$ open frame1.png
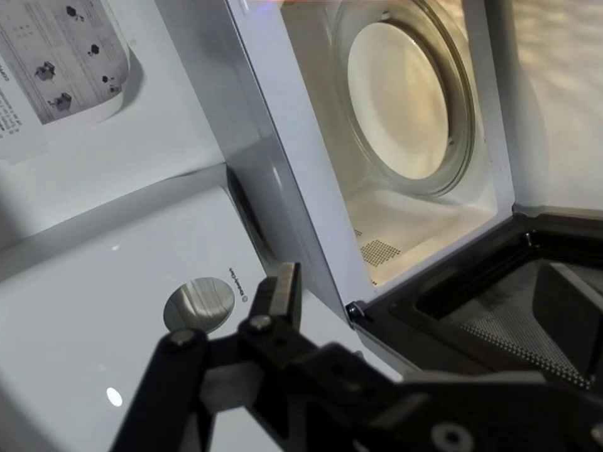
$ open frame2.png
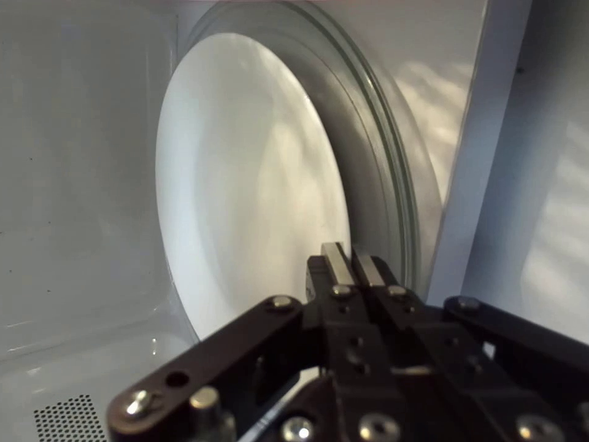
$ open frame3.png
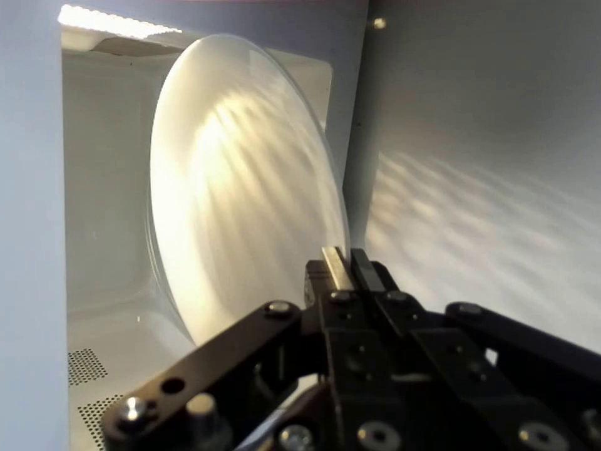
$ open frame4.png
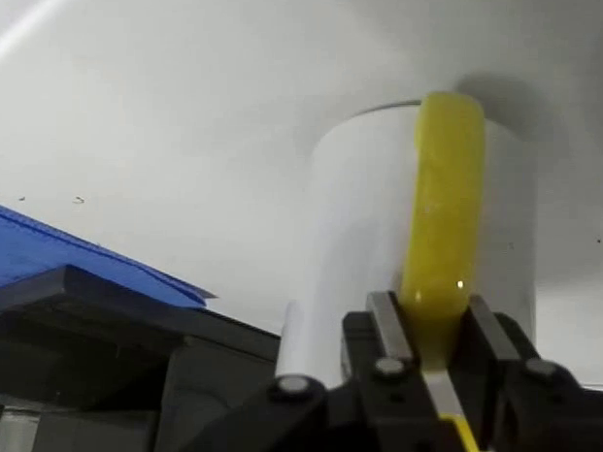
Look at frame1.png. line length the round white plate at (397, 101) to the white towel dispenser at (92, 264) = 0.389 meters
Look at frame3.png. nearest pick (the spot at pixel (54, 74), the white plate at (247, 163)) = the spot at pixel (54, 74)
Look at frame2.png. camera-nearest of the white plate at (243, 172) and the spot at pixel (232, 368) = the spot at pixel (232, 368)
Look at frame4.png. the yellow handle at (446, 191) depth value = 0.161 meters
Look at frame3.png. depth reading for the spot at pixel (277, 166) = 0.212 meters
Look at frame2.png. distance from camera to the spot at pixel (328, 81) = 0.195 meters
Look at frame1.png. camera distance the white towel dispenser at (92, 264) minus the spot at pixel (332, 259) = 0.080 meters
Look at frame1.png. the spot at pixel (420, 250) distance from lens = 0.460 meters
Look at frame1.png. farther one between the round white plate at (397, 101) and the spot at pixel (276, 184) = the round white plate at (397, 101)
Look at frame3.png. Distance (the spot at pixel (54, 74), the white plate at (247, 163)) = 0.098 meters
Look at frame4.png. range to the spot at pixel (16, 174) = 0.306 meters
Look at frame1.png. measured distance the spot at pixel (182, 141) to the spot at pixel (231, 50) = 0.261 meters
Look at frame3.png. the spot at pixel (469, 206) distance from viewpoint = 0.281 meters
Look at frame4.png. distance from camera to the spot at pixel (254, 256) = 0.368 meters
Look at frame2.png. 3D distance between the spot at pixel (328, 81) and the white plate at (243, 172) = 0.070 meters
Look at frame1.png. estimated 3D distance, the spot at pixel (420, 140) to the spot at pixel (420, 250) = 0.139 meters
